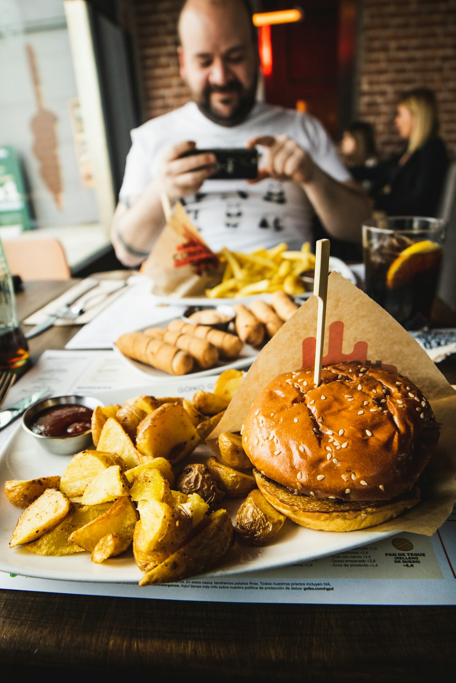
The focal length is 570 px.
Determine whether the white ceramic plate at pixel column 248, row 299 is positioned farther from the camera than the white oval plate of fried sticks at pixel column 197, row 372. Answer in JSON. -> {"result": true}
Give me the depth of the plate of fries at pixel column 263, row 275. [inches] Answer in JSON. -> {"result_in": 30.0}
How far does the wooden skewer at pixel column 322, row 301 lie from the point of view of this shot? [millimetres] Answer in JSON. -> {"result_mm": 358}
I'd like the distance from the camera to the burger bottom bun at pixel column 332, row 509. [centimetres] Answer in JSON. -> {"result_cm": 34.0}
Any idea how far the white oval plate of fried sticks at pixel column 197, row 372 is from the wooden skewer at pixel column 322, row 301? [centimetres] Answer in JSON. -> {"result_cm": 22.5}
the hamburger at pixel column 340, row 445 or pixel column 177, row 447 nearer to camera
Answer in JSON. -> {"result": "hamburger at pixel column 340, row 445"}
